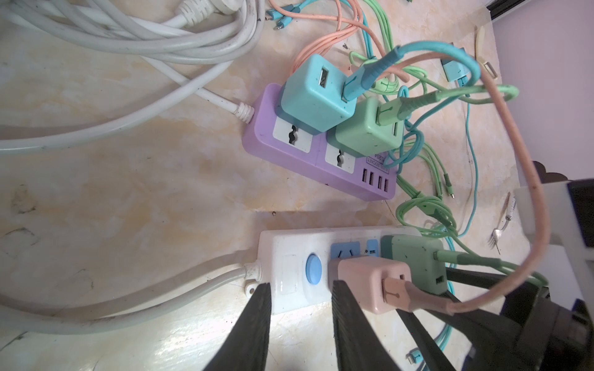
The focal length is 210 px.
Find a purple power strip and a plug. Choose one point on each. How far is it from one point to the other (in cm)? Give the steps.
Purple power strip: pixel (370, 183), depth: about 20.7 cm
Plug: pixel (310, 106), depth: about 13.3 cm
Gap in the image plane: about 8.0 cm
Depth gap = 20.7 - 13.3 = 7.4 cm
Total distance = sqrt(gap in the image plane^2 + depth gap^2) = sqrt(8.0^2 + 7.4^2) = 10.9 cm
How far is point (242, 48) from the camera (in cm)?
16.3
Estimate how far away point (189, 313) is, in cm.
14.0
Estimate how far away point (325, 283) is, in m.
0.164
